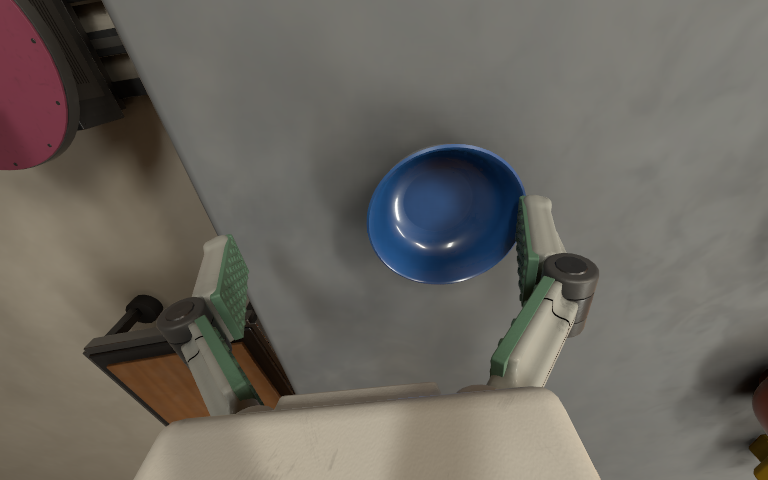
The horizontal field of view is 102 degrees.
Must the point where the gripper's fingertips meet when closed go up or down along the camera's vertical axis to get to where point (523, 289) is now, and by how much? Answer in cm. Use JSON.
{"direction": "down", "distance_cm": 2.1}

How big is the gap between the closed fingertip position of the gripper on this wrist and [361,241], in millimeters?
46

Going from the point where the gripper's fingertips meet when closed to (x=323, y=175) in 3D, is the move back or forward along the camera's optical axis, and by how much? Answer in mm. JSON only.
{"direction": "forward", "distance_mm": 20}

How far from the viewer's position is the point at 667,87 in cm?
15.6

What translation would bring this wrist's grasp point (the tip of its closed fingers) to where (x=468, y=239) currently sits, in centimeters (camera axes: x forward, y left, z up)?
(3.0, -5.5, -0.2)

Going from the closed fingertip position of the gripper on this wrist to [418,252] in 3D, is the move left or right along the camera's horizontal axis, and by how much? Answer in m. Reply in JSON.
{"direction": "right", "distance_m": 0.025}

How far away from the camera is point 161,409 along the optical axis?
1.252 metres

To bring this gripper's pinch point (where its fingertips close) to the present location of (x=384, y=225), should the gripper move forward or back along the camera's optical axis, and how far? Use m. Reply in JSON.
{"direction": "forward", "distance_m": 0.020}

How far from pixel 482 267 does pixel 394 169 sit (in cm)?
7.6

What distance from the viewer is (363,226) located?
0.645 ft

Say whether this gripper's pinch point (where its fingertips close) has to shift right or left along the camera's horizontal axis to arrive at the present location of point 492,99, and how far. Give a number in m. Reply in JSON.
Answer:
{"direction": "right", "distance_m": 0.059}

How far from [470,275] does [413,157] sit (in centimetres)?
7.7

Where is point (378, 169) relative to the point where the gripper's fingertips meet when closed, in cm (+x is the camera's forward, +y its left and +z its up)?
(1.9, -0.1, 3.8)

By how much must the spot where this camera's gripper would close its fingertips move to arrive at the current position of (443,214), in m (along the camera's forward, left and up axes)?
(0.027, -0.039, 0.013)

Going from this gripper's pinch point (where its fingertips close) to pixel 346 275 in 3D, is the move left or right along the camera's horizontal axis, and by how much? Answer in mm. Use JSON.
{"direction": "left", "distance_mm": 22}

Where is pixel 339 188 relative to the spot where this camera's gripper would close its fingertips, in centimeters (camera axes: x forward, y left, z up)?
(2.5, 2.2, 2.8)

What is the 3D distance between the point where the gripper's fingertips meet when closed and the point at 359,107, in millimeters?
66

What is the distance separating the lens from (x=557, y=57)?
0.149m

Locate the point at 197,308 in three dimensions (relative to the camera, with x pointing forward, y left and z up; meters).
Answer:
(0.109, 0.065, -0.024)

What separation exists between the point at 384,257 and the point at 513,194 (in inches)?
2.88
